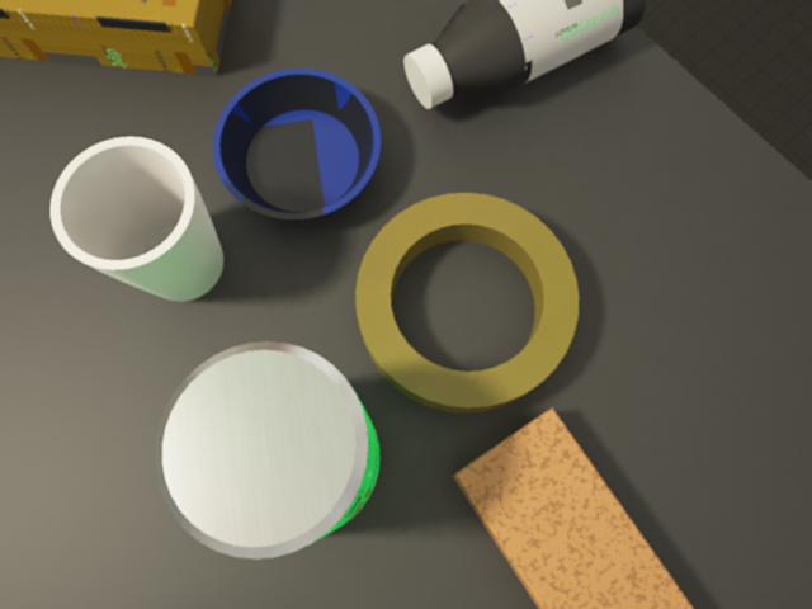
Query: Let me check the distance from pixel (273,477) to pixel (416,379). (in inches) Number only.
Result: 4.3
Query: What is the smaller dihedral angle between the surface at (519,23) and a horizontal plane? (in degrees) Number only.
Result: 21
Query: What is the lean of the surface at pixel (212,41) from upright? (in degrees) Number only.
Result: 0
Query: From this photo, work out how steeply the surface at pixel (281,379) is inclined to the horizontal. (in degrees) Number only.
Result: 0
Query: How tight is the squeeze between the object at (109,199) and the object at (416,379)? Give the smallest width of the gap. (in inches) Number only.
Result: 2.8
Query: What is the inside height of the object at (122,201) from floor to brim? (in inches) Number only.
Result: 2.9
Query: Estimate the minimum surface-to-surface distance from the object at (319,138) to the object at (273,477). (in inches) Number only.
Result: 3.2
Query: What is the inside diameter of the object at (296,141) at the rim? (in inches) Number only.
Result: 3.2
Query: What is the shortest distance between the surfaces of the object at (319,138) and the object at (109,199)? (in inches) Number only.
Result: 0.7
